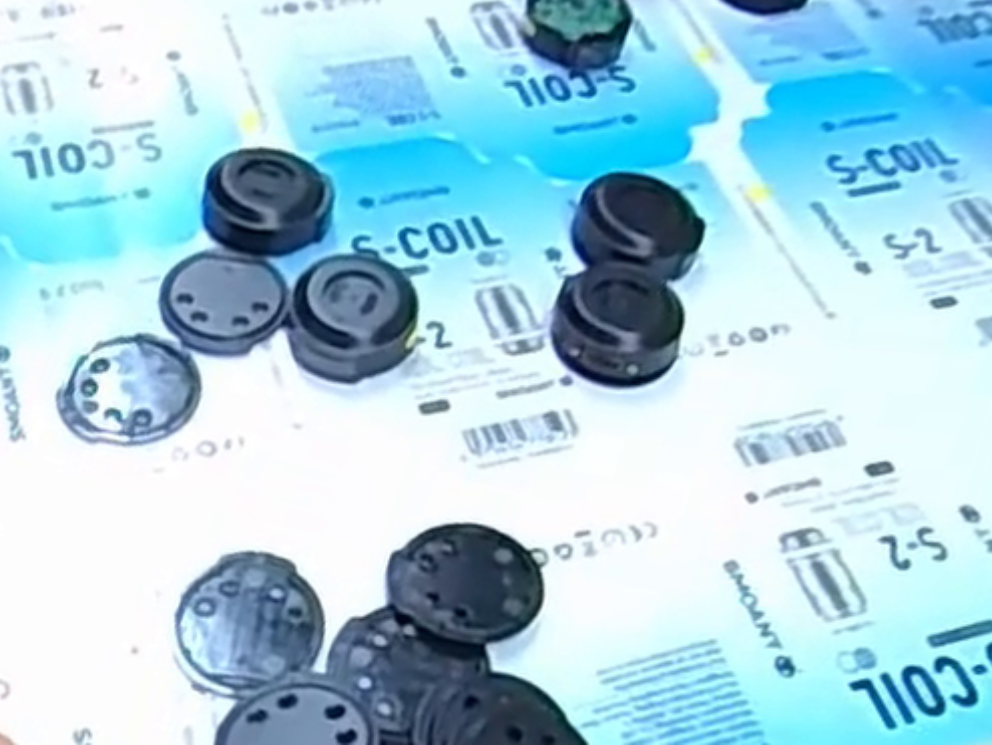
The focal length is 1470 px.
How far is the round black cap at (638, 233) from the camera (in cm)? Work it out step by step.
Edges: (570, 226), (705, 226)
Actual size ≈ 3.3 cm
Size in the image = 705 - 570 = 135 px
Distance = focal length · actual size / size in the image = 1470 · 3.3 / 135 = 35.9 cm
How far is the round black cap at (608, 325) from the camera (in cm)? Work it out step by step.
Edges: (550, 325), (683, 325)
Actual size ≈ 3.1 cm
Size in the image = 683 - 550 = 133 px
Distance = focal length · actual size / size in the image = 1470 · 3.1 / 133 = 34.3 cm
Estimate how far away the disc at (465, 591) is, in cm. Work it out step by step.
Edges: (386, 584), (543, 584)
Actual size ≈ 3.2 cm
Size in the image = 543 - 386 = 157 px
Distance = focal length · actual size / size in the image = 1470 · 3.2 / 157 = 30.0 cm
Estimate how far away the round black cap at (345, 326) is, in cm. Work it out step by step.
Edges: (287, 319), (417, 319)
Actual size ≈ 3.0 cm
Size in the image = 417 - 287 = 130 px
Distance = focal length · actual size / size in the image = 1470 · 3.0 / 130 = 33.9 cm
